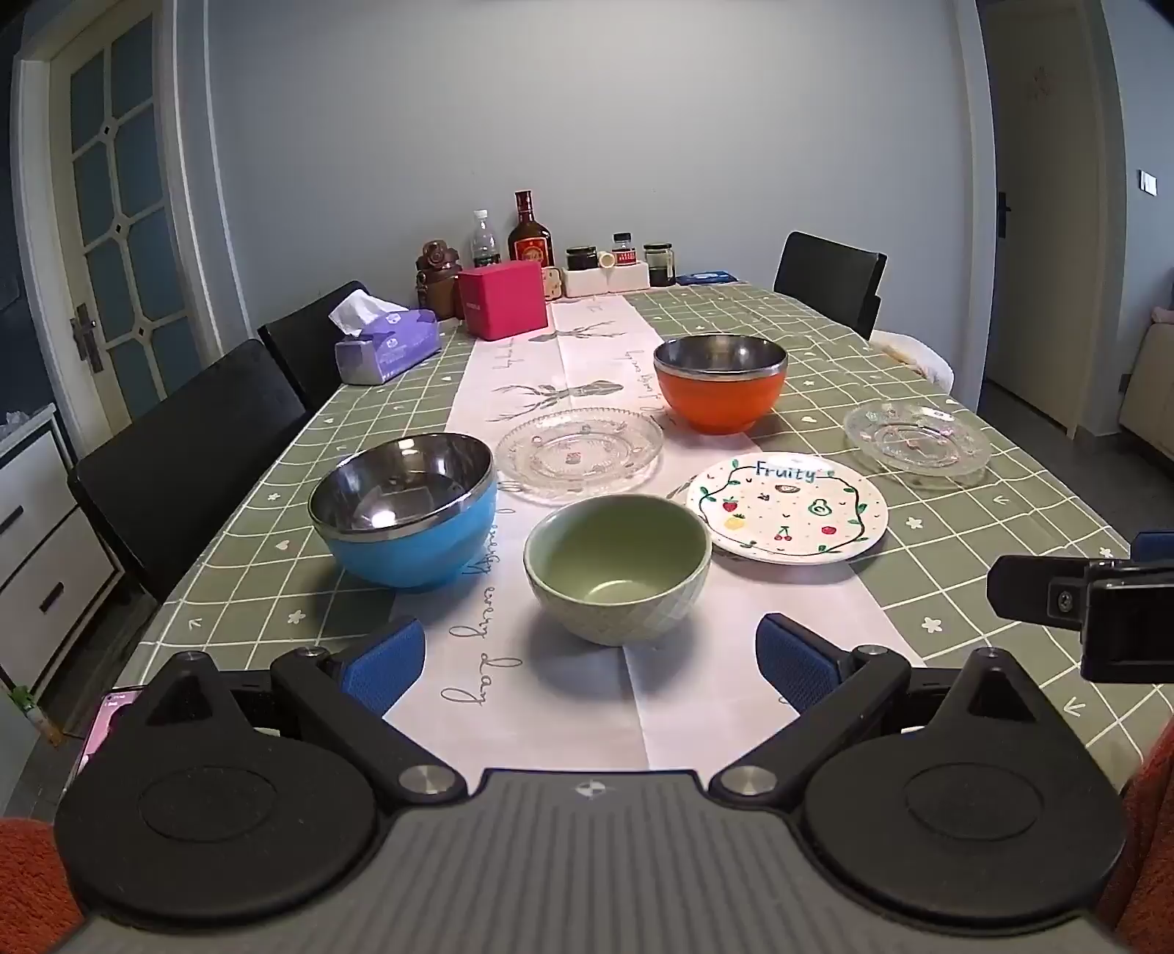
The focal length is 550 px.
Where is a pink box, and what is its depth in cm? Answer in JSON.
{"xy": [503, 299], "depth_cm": 89.0}
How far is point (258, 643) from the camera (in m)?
0.32
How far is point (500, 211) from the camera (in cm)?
114.6
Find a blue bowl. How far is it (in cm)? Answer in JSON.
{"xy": [413, 481], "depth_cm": 38.4}
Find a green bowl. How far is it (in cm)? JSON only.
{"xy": [617, 568], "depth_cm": 33.1}
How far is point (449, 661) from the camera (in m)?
0.30
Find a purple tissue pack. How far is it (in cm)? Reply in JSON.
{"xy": [397, 339], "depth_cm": 78.8}
